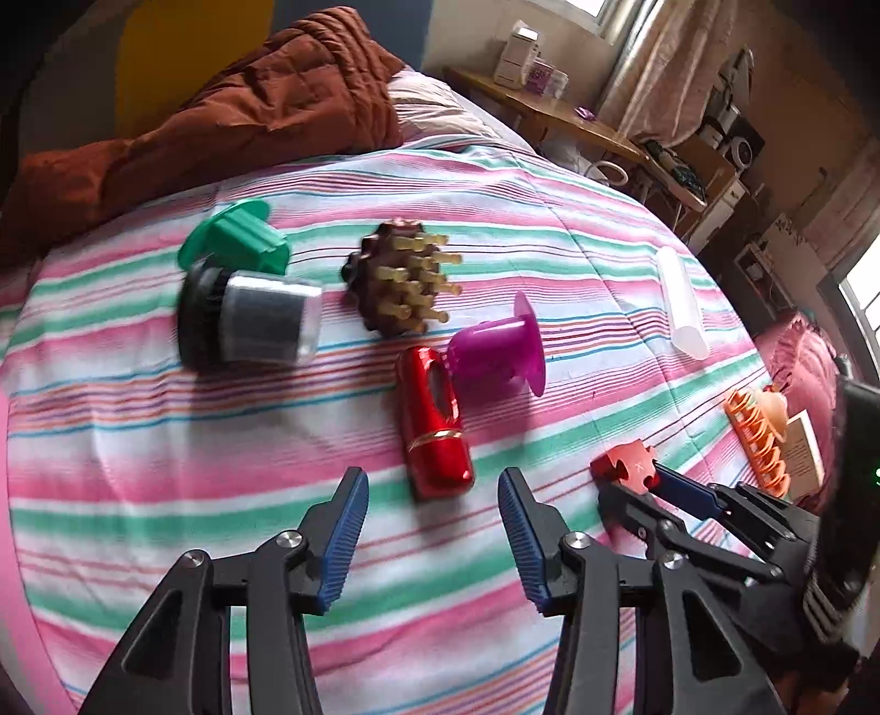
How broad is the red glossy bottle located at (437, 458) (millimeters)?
~27 millimetres

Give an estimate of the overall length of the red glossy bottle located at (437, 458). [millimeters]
~70 millimetres

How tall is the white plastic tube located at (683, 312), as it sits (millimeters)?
~29 millimetres

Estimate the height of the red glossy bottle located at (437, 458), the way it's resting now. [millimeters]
~21 millimetres

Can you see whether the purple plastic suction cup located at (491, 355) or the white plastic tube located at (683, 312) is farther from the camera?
the white plastic tube

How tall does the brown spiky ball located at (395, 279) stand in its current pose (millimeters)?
~52 millimetres

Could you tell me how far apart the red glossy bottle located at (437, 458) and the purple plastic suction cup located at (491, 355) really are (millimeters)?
~58 millimetres

